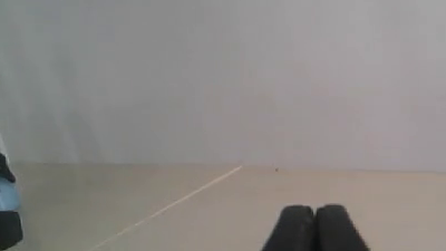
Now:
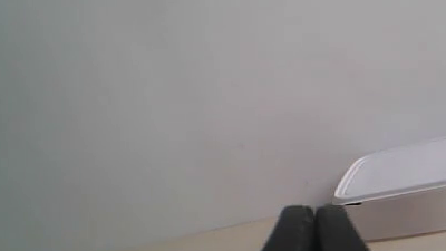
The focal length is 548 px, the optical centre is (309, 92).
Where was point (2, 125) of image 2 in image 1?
[234, 36]
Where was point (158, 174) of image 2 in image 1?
[359, 107]
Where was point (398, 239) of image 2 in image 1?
out of view
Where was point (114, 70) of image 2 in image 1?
[337, 1]
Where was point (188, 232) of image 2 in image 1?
[377, 168]
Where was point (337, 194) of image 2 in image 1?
out of view
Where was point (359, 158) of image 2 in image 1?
out of view
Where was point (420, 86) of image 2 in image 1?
out of view
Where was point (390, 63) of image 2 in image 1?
out of view
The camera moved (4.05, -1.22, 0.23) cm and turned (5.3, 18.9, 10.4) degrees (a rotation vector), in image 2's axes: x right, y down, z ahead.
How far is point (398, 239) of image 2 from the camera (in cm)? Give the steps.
Same point in image 1: out of view, so can't triangulate
Depth by eye: about 66.9 cm
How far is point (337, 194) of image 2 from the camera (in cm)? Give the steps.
Same point in image 1: out of view, so can't triangulate
Depth by eye: about 71.5 cm
